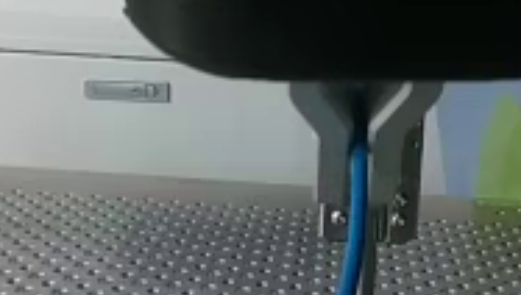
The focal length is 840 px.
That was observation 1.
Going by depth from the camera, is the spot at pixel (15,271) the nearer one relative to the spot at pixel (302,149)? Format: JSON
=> {"result": true}
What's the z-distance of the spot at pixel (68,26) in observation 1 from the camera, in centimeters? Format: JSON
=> {"result_cm": 127.5}
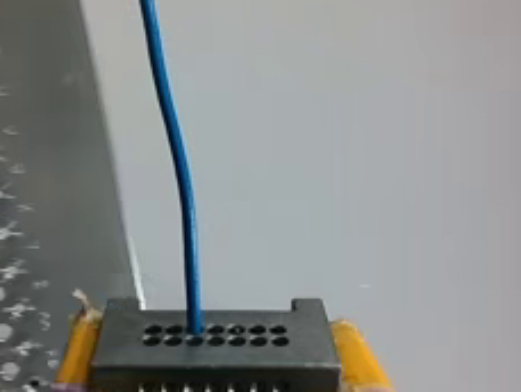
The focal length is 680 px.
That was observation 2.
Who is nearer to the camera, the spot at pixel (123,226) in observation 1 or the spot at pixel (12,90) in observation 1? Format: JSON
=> {"result": "spot at pixel (123,226) in observation 1"}
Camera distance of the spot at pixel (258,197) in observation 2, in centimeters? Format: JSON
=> {"result_cm": 39.3}
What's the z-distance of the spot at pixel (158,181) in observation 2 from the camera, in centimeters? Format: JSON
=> {"result_cm": 37.2}
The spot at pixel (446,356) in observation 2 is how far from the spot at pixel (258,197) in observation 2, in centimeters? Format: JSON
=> {"result_cm": 15.5}
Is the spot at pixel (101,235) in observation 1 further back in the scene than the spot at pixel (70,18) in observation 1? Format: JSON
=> {"result": false}
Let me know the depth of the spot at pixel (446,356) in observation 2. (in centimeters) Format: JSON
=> {"result_cm": 42.7}
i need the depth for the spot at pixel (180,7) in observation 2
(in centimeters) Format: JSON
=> {"result_cm": 38.3}
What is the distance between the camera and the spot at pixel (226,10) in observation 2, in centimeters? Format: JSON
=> {"result_cm": 39.1}
